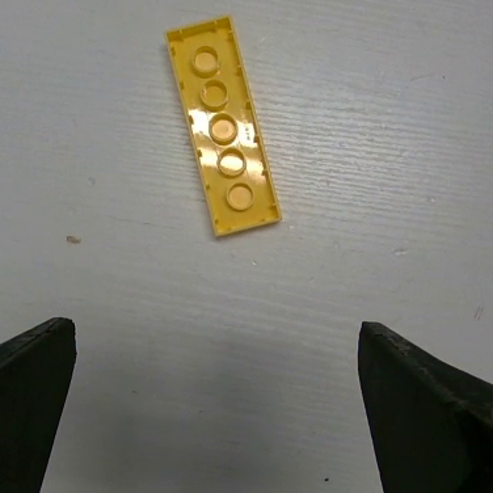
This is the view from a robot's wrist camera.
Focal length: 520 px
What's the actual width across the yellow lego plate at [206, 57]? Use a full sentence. A grasp on the yellow lego plate at [206, 57] requires a jaw opening of about 3.1 cm.
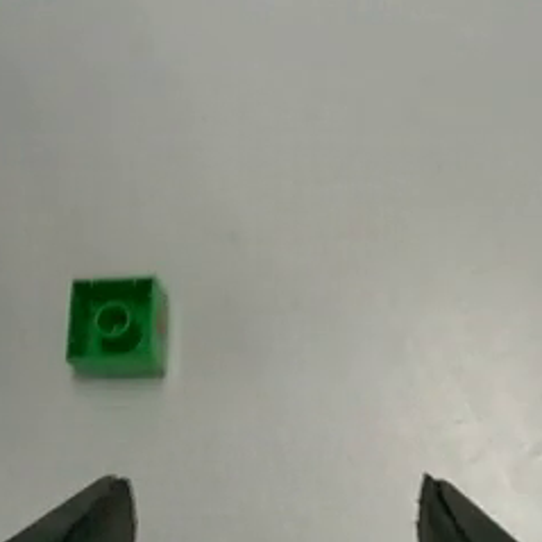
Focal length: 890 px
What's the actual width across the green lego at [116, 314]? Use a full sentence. A grasp on the green lego at [116, 314] requires a jaw opening of about 3.6 cm.
